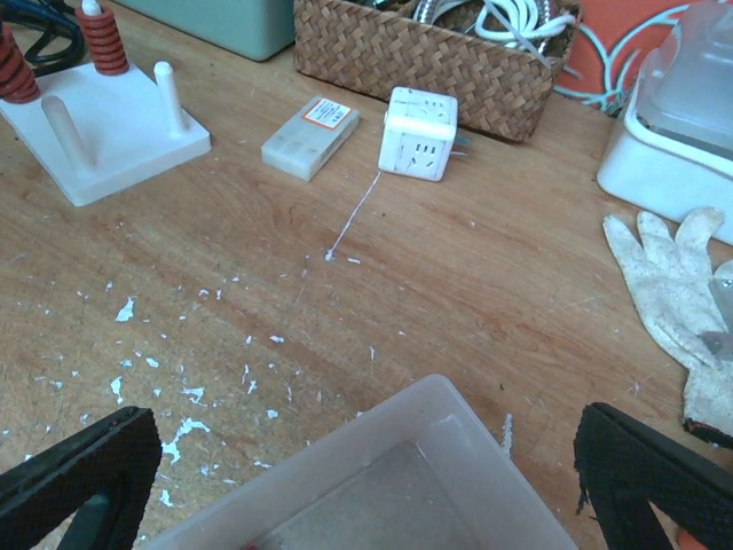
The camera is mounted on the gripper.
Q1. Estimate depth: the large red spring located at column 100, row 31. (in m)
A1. 0.381 m.

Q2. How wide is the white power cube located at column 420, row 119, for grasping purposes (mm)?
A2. 55 mm.

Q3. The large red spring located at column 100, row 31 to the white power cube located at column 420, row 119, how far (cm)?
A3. 28.9 cm.

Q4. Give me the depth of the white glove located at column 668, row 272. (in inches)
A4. 14.1 in.

